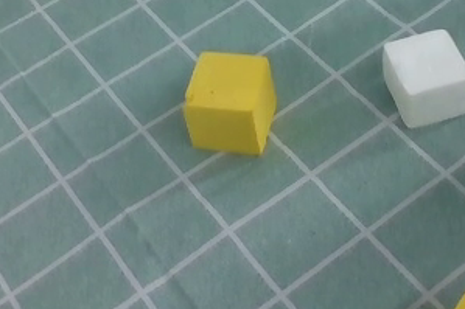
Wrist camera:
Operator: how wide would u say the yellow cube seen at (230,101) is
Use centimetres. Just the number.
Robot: 4.6
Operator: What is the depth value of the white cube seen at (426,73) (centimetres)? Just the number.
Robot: 45.2
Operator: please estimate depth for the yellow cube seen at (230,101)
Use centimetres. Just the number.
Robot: 45.4
